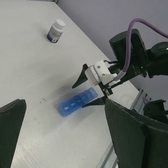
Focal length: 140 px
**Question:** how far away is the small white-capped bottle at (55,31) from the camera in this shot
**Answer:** approx. 52.7 centimeters

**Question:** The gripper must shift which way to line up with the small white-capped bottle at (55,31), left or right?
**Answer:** left

